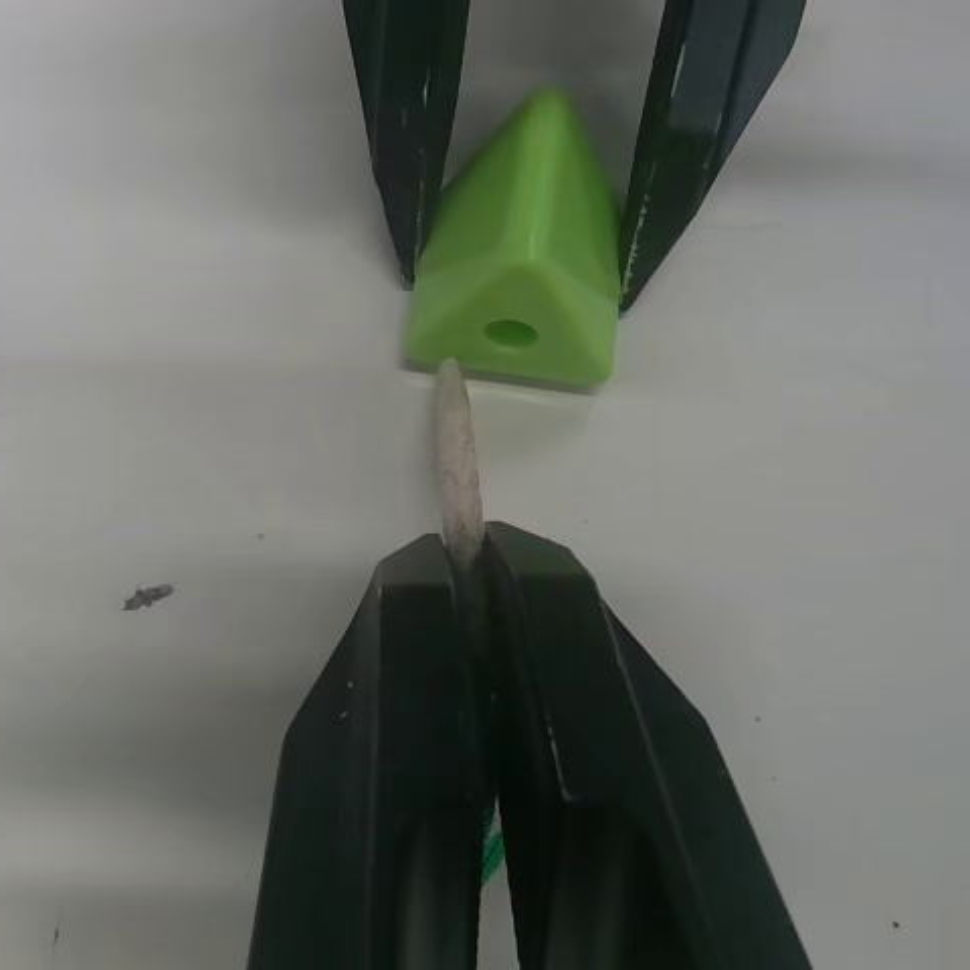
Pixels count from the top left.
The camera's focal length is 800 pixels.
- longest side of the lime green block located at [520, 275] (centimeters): 4
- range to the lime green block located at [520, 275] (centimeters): 10
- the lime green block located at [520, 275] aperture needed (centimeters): 3
